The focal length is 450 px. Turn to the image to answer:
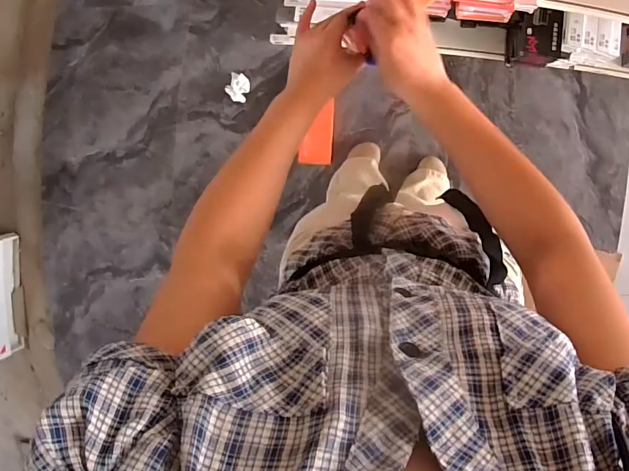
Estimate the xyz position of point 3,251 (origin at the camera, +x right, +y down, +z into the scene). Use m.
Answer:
(-1.441, 0.161, 1.722)

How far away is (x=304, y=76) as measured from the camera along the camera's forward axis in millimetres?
479

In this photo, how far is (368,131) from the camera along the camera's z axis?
1433mm

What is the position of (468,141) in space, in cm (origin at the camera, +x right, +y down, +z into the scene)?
(15.2, -9.1, 41.6)

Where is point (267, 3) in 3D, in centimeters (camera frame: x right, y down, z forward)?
(-17.6, -76.6, 135.5)

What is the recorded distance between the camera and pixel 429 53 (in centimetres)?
43.5

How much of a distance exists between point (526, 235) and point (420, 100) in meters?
0.174

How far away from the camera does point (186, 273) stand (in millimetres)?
375

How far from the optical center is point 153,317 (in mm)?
332

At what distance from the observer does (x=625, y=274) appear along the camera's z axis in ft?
4.637

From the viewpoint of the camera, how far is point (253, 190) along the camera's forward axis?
446 mm

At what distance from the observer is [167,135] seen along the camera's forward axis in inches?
58.85

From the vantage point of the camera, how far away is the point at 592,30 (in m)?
0.946
